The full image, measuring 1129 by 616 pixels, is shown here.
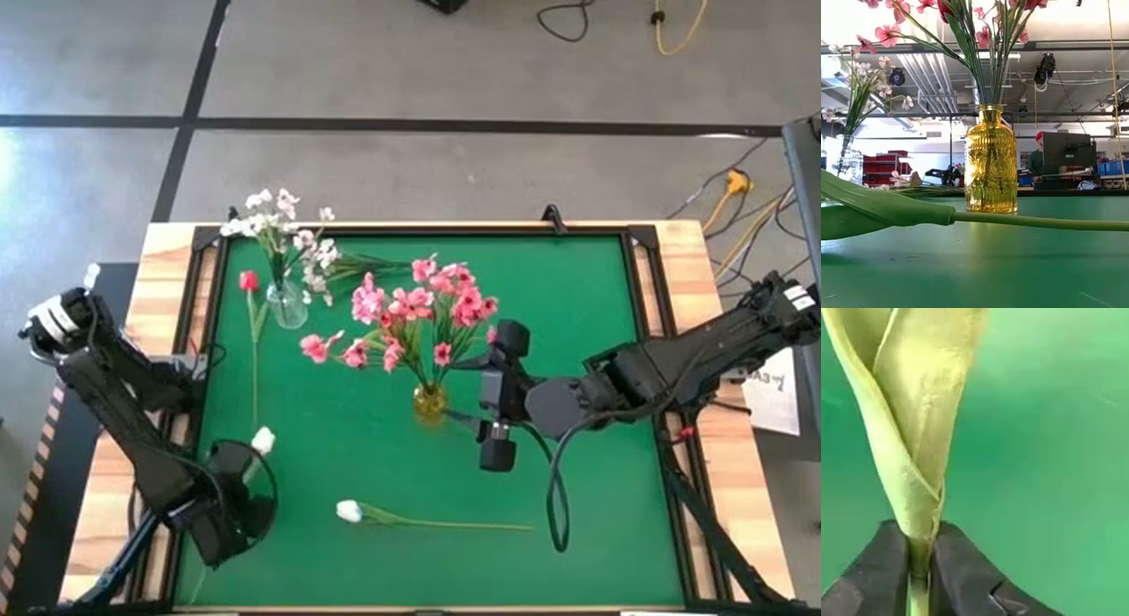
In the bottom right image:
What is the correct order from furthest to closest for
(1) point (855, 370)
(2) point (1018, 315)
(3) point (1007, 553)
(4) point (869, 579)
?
(3) point (1007, 553) > (2) point (1018, 315) > (1) point (855, 370) > (4) point (869, 579)

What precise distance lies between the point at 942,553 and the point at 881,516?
0.061 metres

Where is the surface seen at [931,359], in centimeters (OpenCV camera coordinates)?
(-1.0, -2.2, 9.7)

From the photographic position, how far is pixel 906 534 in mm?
96

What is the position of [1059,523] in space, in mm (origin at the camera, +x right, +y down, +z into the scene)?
(27, 21, 160)

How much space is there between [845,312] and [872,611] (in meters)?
0.069

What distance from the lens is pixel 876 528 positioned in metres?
0.143

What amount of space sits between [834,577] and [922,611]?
0.223 ft

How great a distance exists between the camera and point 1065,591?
0.170 m

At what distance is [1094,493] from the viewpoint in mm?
159

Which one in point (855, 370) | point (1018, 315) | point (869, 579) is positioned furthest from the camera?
point (1018, 315)

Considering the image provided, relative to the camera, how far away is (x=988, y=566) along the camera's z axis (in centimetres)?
8.3

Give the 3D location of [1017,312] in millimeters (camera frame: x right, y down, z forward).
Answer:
(11, -42, 132)

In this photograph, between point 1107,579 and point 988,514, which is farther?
point 1107,579

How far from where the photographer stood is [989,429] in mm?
142

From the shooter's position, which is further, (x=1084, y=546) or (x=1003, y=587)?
(x=1084, y=546)

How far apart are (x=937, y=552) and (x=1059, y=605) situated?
100 millimetres

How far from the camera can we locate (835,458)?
13.1 centimetres

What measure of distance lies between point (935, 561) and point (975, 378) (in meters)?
0.068

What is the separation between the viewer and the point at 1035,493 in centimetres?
15.4

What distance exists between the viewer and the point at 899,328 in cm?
9.5
